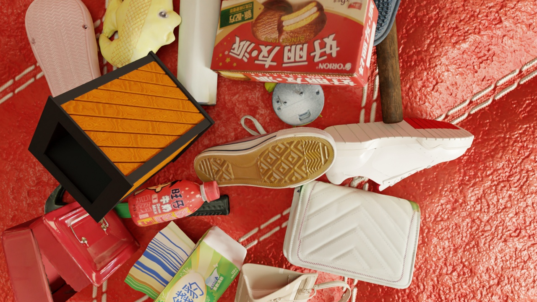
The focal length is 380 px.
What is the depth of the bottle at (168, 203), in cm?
61.8
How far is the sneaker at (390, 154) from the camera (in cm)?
62.5
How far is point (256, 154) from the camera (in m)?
0.58
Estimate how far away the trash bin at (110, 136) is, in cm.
55.6
